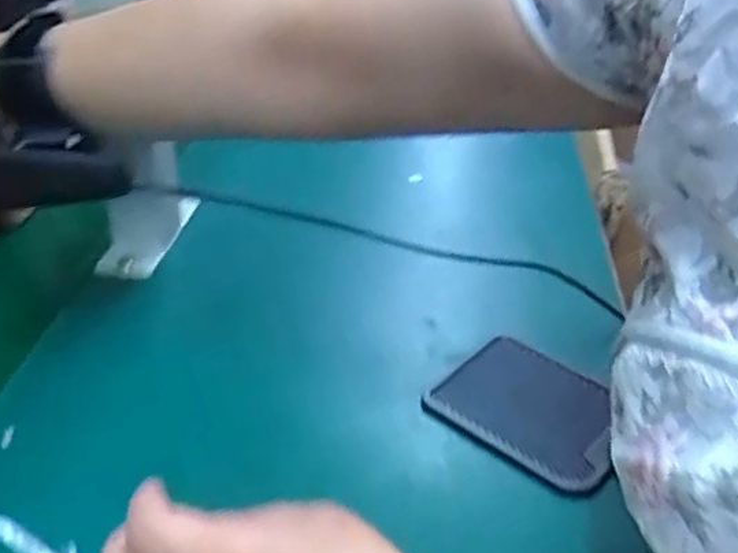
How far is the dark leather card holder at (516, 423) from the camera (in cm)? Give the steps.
Edge pixels: (451, 373), (610, 470)
True size ~ 9.9 cm
Size in pixels = sqrt((610 - 451)**2 + (470 - 373)**2) = 186 px
Focal length ~ 770 px
Depth = focal length * true size / size in pixels = 770 * 9.9 / 186 = 41.0 cm
